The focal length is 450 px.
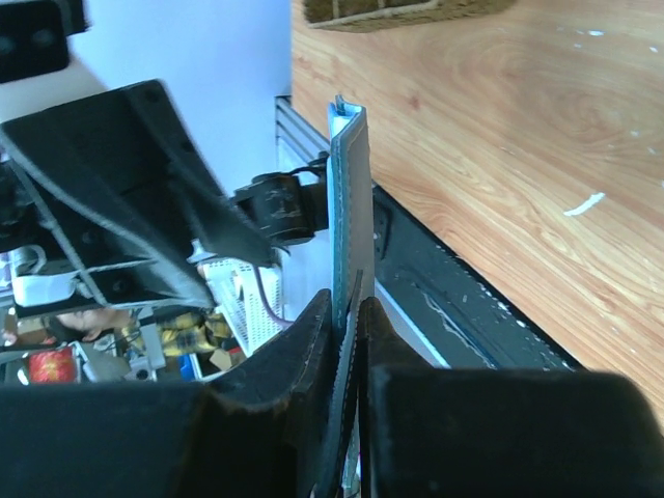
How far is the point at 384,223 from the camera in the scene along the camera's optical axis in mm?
537

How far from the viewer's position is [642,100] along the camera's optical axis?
9.36 inches

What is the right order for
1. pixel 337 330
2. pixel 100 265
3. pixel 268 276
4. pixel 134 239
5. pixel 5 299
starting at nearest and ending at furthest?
1. pixel 337 330
2. pixel 134 239
3. pixel 100 265
4. pixel 5 299
5. pixel 268 276

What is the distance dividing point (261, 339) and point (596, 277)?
0.880m

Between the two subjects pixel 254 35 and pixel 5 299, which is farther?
pixel 5 299

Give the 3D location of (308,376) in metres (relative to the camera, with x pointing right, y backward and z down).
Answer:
(-0.004, -0.079, 0.022)

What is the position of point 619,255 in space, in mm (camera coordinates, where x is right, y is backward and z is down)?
(185, -271, 4)

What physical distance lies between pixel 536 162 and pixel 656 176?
87mm

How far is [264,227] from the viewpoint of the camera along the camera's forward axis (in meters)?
0.532

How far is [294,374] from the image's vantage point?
82mm

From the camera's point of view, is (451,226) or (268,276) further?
(268,276)

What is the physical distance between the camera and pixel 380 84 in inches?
19.18

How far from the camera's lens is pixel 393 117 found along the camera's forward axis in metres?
0.478

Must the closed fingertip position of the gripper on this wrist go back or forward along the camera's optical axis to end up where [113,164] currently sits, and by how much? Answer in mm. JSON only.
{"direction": "forward", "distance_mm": 94}

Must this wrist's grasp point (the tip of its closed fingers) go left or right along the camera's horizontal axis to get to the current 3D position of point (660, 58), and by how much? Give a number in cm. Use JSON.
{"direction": "right", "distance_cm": 17.2}

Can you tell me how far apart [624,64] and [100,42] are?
0.670 m

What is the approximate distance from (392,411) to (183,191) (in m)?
0.236

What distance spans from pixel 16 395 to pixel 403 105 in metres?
0.461

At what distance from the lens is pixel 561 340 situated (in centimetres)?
32.8

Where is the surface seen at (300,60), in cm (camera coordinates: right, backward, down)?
(-4.6, -67.8, -28.6)

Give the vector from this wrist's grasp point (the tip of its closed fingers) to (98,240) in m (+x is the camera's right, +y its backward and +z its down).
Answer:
(-0.125, -0.088, -0.022)

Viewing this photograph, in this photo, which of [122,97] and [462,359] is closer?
[122,97]

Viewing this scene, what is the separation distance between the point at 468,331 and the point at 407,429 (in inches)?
16.90

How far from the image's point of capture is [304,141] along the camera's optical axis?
737mm

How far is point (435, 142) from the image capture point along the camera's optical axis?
421mm

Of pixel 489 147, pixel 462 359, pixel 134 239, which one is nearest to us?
pixel 134 239

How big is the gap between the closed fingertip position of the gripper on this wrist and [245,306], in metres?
0.918
